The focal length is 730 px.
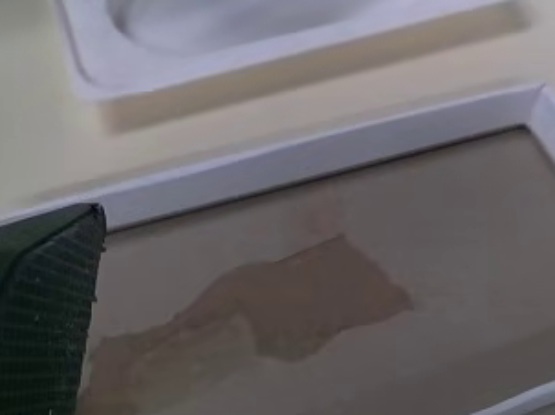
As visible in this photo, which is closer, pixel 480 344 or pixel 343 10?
pixel 480 344

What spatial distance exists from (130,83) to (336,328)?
116 millimetres

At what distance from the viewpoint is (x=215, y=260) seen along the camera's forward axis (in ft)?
0.704

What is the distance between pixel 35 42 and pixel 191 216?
0.324 ft

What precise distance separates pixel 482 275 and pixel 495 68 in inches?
3.56

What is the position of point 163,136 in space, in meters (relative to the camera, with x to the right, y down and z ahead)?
(-0.038, -0.024, 0.242)

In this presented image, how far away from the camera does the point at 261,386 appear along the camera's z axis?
0.192 m

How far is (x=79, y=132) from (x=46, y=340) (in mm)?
173

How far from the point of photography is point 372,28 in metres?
0.272

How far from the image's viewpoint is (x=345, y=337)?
0.201 metres

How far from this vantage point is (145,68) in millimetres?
259

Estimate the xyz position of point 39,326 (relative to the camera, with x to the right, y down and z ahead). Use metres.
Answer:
(-0.025, 0.013, 0.077)

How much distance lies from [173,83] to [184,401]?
0.381 ft

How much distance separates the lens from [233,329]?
202mm

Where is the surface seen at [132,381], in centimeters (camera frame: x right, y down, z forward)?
(-3.8, 4.6, 19.4)

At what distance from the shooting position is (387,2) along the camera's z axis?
28.3 cm

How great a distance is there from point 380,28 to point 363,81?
28 mm

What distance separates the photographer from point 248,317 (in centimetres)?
20.4

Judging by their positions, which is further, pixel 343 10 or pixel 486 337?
pixel 343 10

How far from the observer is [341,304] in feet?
0.679
